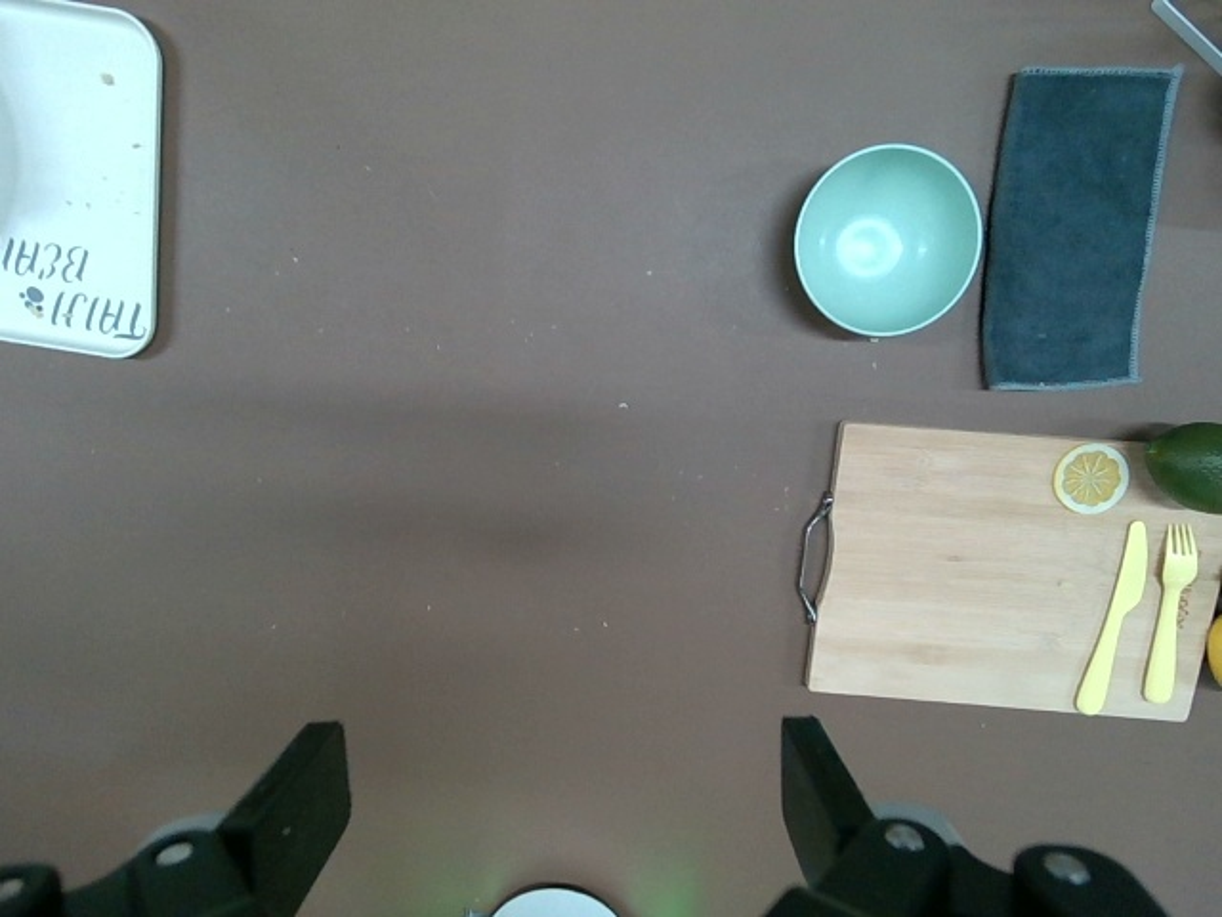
**Question:** Give me the width of the lemon slice at <1093, 472>, please. I need it in cm. Reply in plain English.
**Answer:** I'd say 5.9 centimetres.

**Question:** Depth reading at the lemon slice at <1093, 472>? I need it in cm. Reply in plain English.
**Answer:** 58.8 centimetres.

**Question:** Estimate how far from the lens the yellow knife at <1131, 583> is. I need it in cm. Reply in plain English.
**Answer:** Somewhere near 60.5 centimetres.

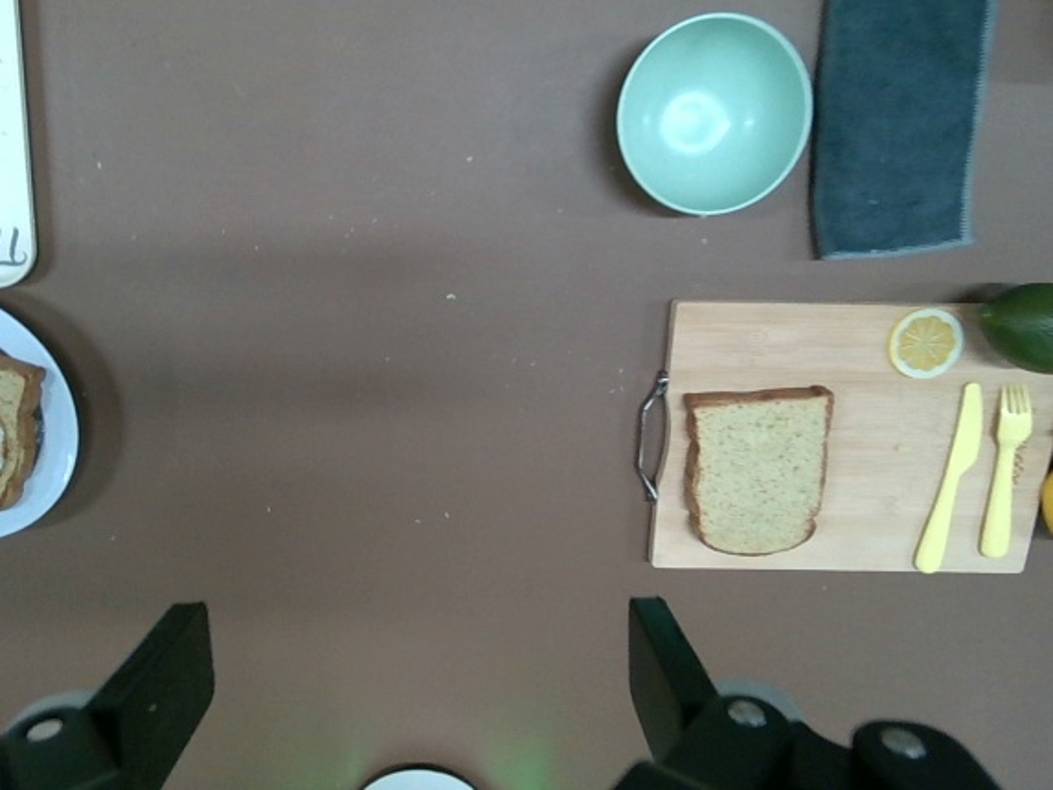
**Question:** Depth reading at the yellow knife at <969, 430>? I need it in cm. Reply in plain English.
**Answer:** 58.3 centimetres.

**Question:** Estimate how far from the lens the lemon slice at <928, 338> is. I need it in cm. Reply in plain English.
**Answer:** Somewhere near 56.3 centimetres.

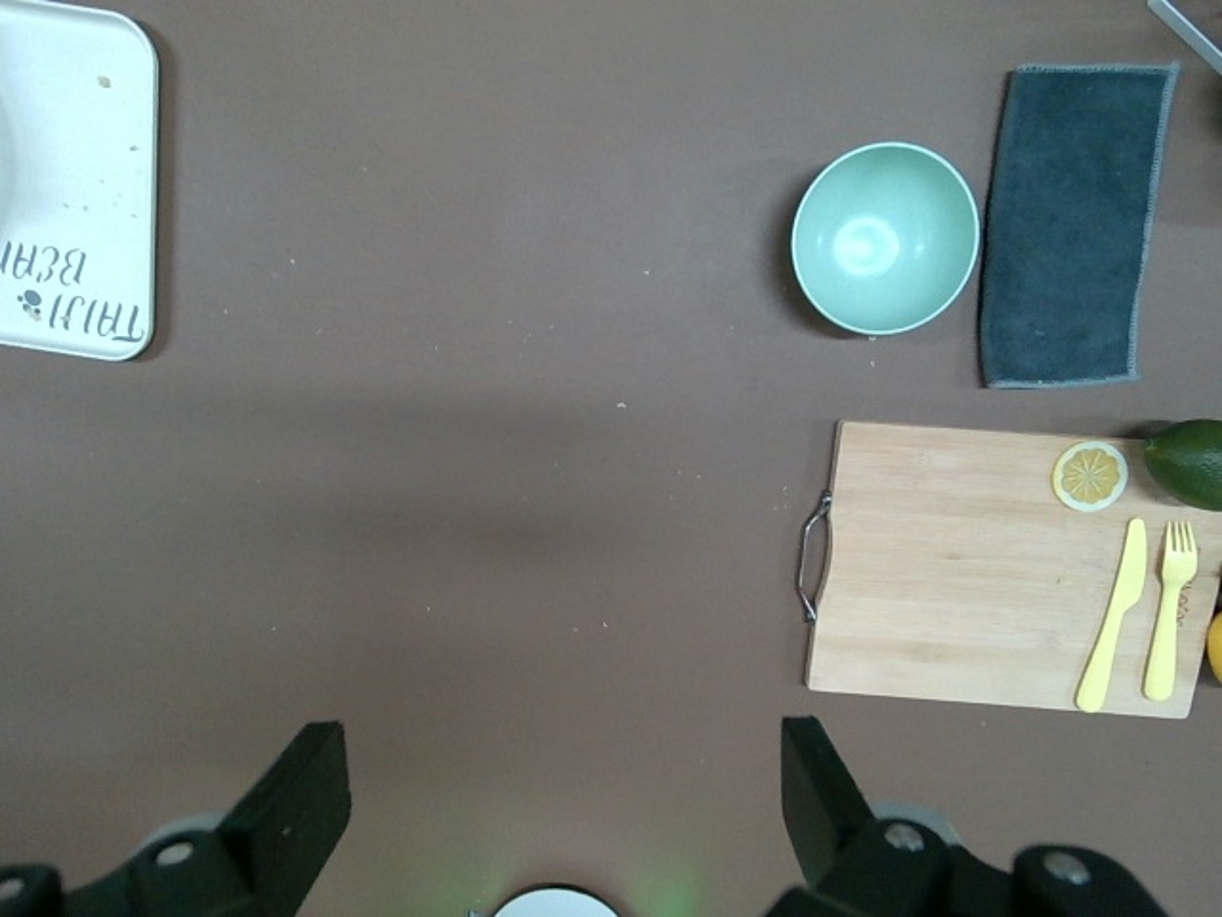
**Question:** Depth reading at the plate at <79, 67>? I need it in cm. Reply in plain English.
**Answer:** 57.9 centimetres.

**Question:** Estimate how far from the lens the yellow knife at <1131, 577> is. I need it in cm. Reply in plain English.
**Answer:** Somewhere near 60.4 centimetres.

